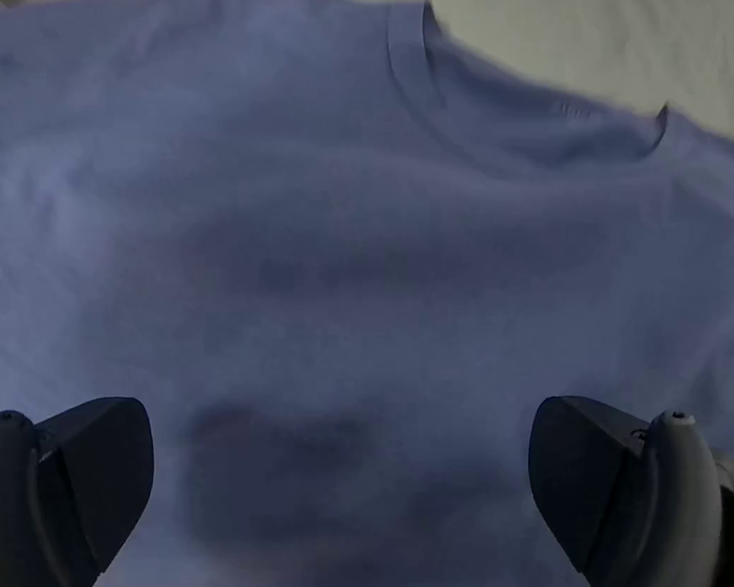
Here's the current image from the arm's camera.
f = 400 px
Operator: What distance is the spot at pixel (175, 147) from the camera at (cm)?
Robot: The spot at pixel (175, 147) sits 14.6 centimeters from the camera.
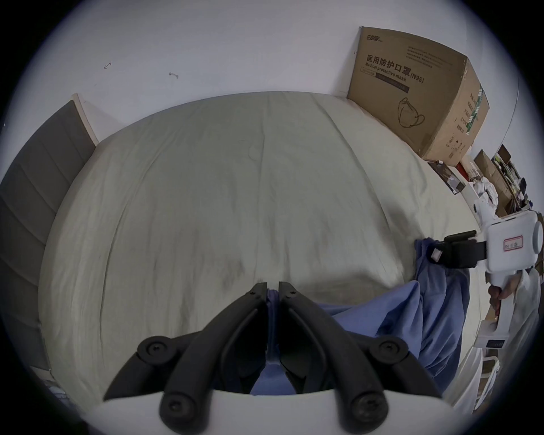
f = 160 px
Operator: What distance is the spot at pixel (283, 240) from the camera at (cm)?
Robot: The spot at pixel (283, 240) sits 21.5 centimeters from the camera.
